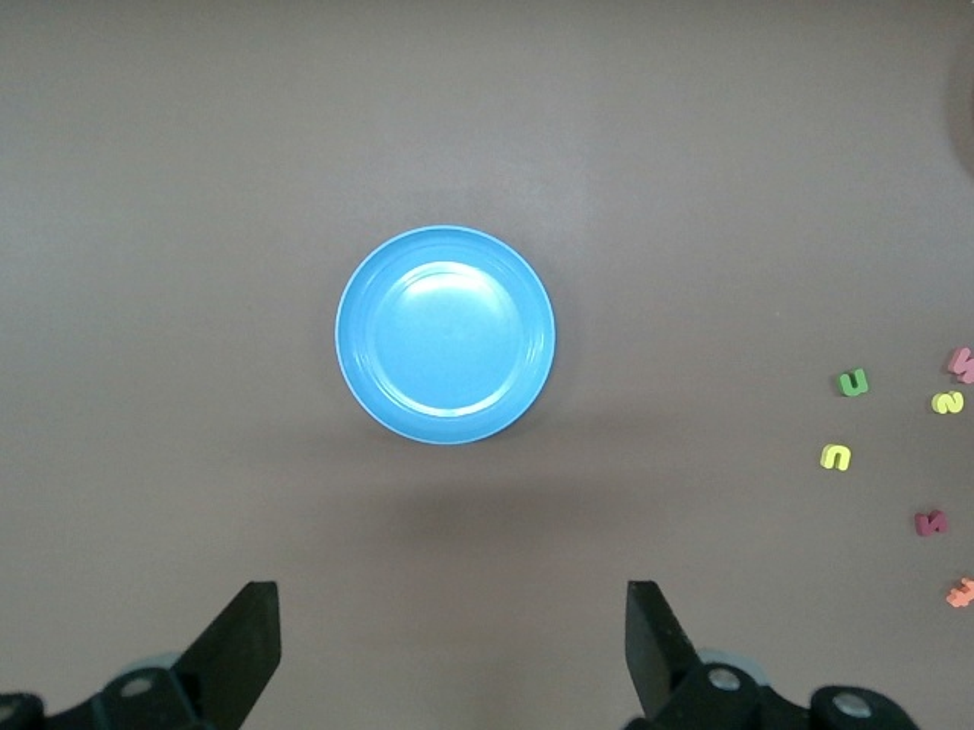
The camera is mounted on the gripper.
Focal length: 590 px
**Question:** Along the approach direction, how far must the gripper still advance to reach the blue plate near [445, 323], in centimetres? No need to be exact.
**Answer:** ~39 cm

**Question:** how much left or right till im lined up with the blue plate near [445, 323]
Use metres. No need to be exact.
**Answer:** left by 0.03 m

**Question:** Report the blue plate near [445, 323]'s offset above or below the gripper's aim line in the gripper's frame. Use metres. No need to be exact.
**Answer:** up by 0.07 m

